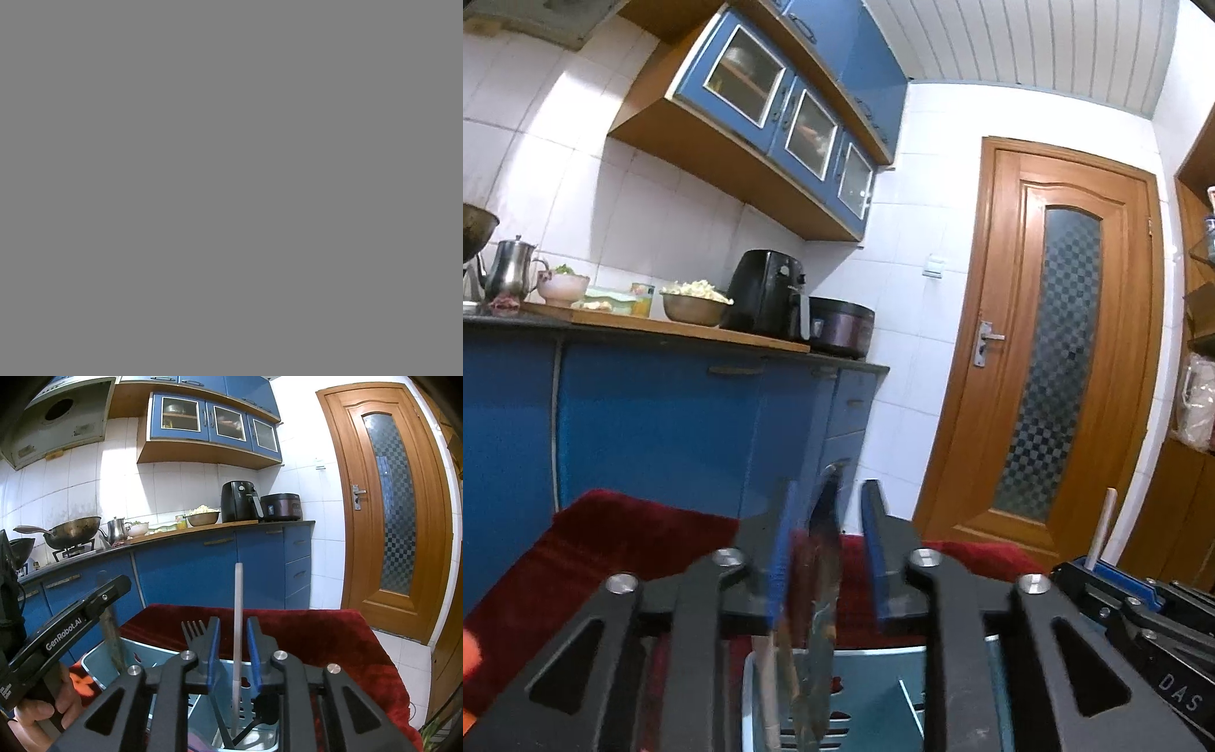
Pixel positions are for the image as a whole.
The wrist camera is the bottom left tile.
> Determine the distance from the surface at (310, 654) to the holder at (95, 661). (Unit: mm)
295 millimeters
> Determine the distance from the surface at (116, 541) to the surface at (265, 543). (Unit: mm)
831 millimeters
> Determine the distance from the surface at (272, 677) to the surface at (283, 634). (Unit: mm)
261 millimeters
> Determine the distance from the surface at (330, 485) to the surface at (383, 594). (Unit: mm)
869 millimeters
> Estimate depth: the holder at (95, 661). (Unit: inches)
5.2 inches
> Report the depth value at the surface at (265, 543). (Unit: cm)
95.5 centimeters
